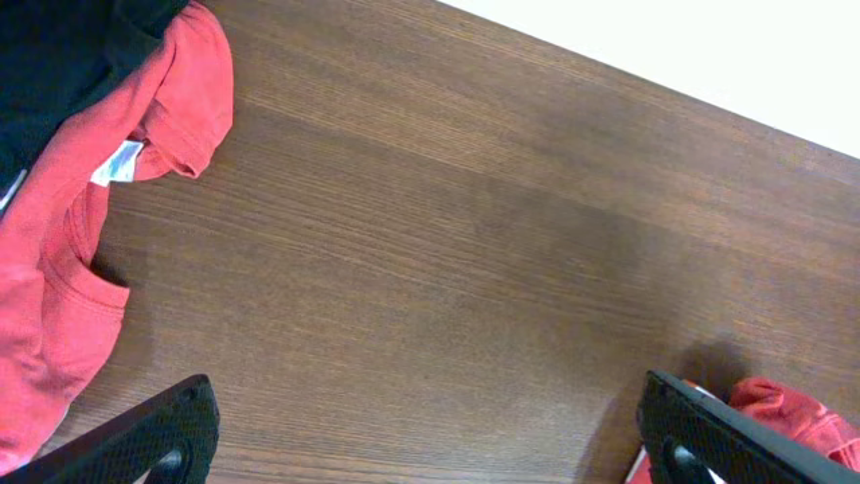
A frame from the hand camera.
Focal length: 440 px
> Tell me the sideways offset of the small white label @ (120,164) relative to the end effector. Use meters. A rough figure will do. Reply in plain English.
My estimate is 0.22 metres to the left.
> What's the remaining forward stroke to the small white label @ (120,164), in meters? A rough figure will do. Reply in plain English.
Roughly 0.22 metres ahead of the tips.
